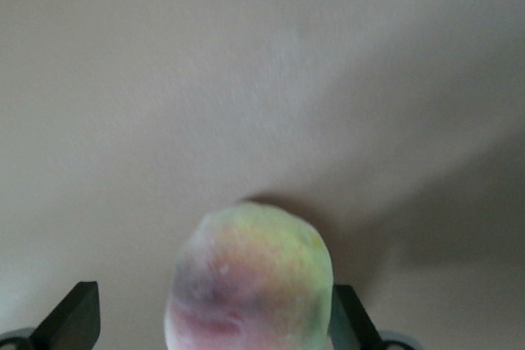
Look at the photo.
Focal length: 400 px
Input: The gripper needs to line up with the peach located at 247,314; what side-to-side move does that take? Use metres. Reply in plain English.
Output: 0.012 metres right or so.
